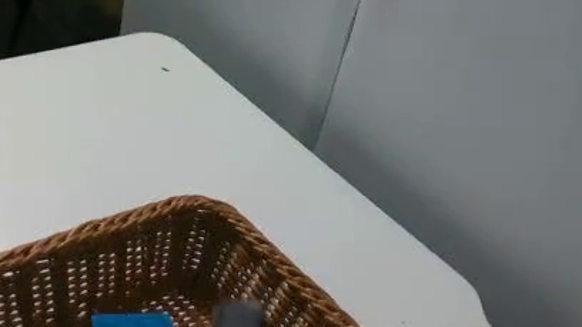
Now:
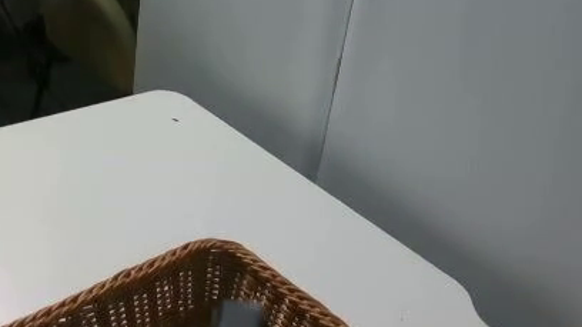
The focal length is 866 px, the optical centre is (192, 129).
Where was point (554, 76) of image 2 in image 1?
out of view
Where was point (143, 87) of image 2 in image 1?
[132, 27]
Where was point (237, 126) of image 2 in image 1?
[232, 78]
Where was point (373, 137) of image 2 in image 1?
[383, 110]
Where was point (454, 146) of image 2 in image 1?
[476, 131]
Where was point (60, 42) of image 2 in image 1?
out of view
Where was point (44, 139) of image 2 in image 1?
[17, 85]
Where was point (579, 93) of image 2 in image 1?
out of view
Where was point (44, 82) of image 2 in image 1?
out of view
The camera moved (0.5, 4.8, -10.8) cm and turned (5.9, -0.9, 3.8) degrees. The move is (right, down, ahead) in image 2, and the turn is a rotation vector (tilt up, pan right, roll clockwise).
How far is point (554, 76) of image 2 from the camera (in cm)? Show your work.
In image 1: out of view, so can't triangulate
Estimated depth ~ 79.1 cm
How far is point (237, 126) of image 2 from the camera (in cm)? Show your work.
In image 1: (232, 78)
Lens distortion: small
With the camera's turn undone = (232, 78) rotated by (-5.9, 0.9, -3.8) degrees = (245, 164)
Disparity in y = 164 - 126 = 38 px
Pixels from centre = 164 - 129 = 35 px
Depth = (focal length * move down - pixels from centre * move ahead) / disparity = (866 * 4.8 - 35 * (-10.8)) / 38 = (4156.8 - (-378)) / 38 = 4534.8 / 38 = 119.3 cm
